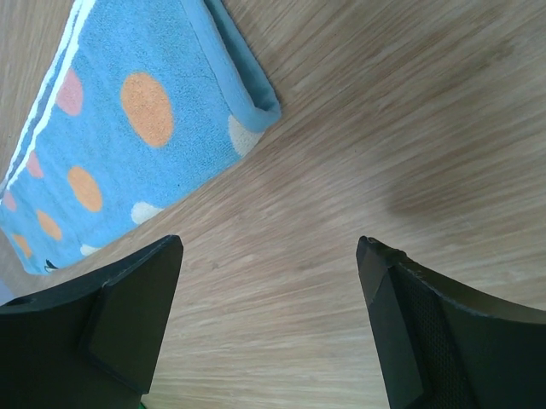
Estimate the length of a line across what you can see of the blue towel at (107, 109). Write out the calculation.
Actual size: about 13.4 cm
Edges: (63, 36), (166, 207)
Size in pixels = sqrt((166 - 63)^2 + (207 - 36)^2) = 200 px
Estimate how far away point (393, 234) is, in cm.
16.2
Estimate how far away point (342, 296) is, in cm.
19.9
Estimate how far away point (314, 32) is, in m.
0.14
